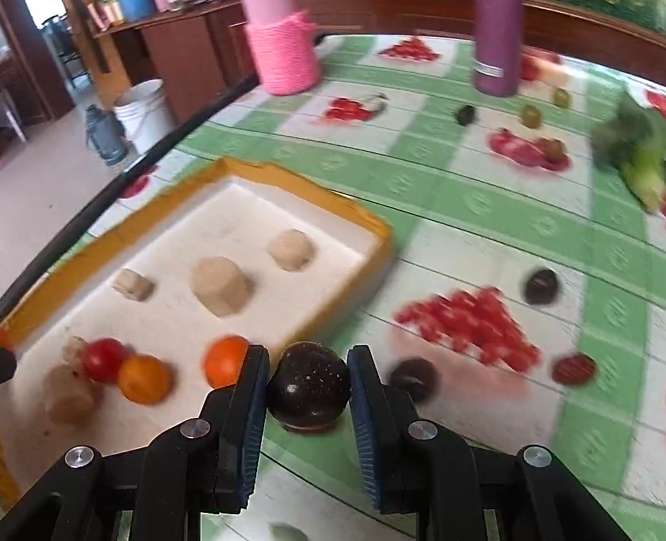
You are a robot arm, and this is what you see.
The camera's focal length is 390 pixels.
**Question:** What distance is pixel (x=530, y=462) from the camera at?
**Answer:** Roughly 0.065 meters.

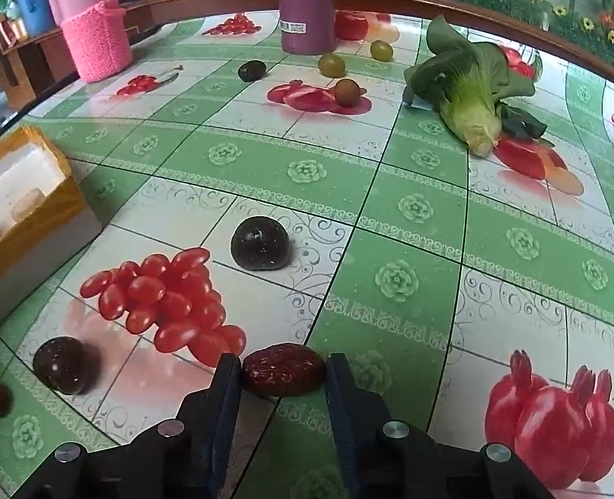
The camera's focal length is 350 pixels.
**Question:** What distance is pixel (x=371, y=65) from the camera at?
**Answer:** Roughly 0.321 meters.

